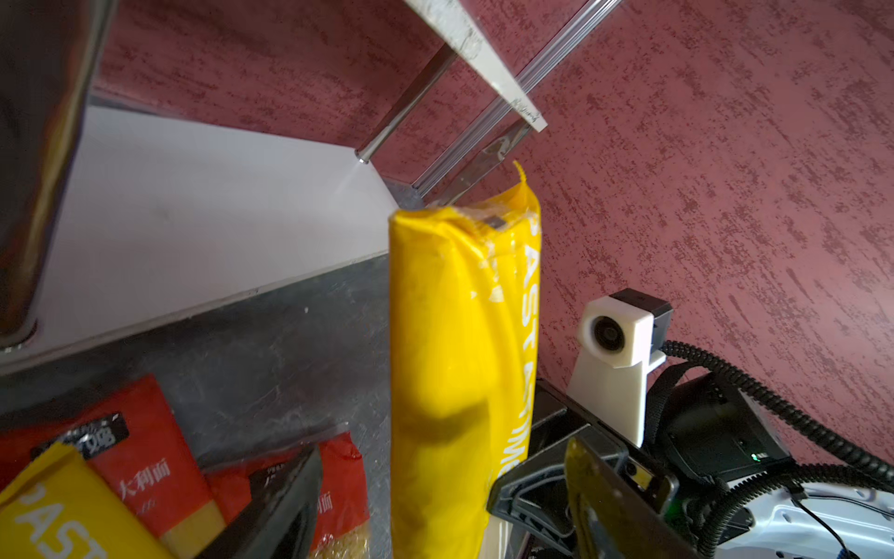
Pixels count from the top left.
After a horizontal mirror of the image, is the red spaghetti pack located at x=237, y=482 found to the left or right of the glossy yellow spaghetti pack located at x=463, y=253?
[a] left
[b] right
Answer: [b]
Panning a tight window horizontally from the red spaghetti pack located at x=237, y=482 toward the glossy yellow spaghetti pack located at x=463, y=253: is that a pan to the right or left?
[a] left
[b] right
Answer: [b]
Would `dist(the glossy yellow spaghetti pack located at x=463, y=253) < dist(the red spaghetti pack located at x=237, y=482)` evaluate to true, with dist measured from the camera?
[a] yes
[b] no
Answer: [a]
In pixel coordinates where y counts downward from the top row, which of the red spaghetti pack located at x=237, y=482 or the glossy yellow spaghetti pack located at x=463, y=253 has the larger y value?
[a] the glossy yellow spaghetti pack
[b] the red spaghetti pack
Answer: [b]
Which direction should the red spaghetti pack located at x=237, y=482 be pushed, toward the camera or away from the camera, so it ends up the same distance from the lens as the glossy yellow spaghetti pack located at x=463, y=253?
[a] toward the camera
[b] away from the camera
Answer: [a]
